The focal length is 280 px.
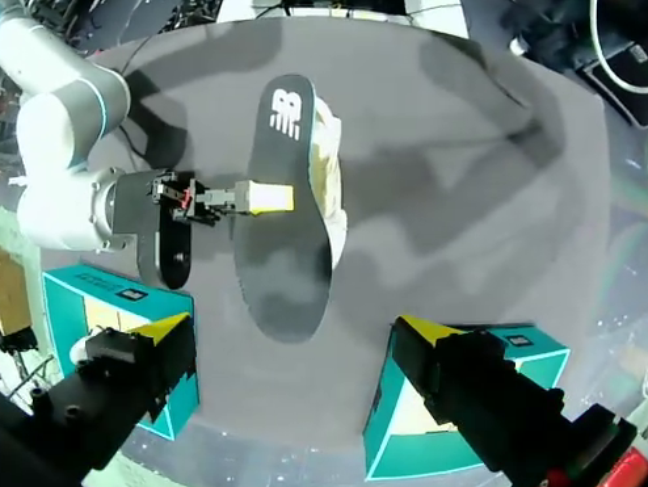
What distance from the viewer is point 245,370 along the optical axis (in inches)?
20.71

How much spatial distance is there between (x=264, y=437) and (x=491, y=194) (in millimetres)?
734

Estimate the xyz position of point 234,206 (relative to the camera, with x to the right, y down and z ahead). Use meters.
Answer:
(-0.077, -0.031, 0.229)

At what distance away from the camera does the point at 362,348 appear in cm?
51.0

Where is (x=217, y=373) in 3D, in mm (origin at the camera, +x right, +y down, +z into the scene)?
(-227, 290, 530)

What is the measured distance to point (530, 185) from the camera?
1.512 ft

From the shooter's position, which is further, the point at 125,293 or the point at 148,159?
the point at 148,159

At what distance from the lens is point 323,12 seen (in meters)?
0.63

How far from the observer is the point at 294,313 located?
23.7cm

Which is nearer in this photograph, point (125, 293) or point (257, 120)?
point (257, 120)

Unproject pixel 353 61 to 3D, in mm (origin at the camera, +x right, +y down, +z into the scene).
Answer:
(62, -347, 449)

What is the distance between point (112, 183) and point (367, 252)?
408 mm

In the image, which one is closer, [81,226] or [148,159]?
[81,226]

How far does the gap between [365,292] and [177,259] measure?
0.34 metres

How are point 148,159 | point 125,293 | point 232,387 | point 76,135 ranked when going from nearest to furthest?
point 76,135 < point 125,293 < point 148,159 < point 232,387

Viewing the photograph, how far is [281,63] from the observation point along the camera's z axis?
0.46 meters

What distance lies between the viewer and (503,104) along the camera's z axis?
0.44m

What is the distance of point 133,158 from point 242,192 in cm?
46.2

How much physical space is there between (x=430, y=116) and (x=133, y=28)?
6.777 ft

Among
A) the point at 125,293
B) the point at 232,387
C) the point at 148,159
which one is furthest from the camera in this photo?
the point at 232,387

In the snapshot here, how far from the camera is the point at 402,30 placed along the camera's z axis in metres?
0.43

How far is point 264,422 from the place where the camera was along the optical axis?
21.23 inches

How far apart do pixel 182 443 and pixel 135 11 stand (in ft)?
8.26
